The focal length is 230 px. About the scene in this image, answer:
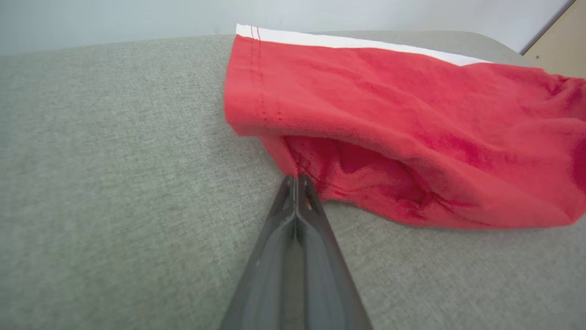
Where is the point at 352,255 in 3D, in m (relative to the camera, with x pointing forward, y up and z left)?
(0.086, -0.038, -0.024)

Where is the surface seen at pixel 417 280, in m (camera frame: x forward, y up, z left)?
(0.085, -0.047, -0.049)

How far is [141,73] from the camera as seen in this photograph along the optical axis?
5.29 inches

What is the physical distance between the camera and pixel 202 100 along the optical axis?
4.94 inches

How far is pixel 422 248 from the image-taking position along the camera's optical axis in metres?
0.094

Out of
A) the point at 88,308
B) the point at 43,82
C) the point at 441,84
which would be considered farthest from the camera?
the point at 441,84

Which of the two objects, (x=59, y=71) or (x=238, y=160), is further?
(x=59, y=71)

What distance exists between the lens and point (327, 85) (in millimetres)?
142

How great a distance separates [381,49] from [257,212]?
17.2 centimetres

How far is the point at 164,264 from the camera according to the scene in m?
0.073

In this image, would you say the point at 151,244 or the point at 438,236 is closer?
the point at 151,244

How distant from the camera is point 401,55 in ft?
0.587

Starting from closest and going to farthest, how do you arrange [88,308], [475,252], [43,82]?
[88,308] → [475,252] → [43,82]

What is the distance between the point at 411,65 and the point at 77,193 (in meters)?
0.212

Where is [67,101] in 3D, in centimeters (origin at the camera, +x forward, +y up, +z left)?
(11.1, 2.9, 11.4)

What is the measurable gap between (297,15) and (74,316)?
44.1 centimetres

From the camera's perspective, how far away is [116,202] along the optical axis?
0.272 ft

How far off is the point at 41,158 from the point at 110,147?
0.026 meters

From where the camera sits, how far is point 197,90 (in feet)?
0.430

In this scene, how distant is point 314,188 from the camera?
0.293 feet

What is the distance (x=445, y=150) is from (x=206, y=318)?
0.137 meters

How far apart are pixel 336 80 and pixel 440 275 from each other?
11.9 centimetres

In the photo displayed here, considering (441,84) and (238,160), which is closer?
(238,160)
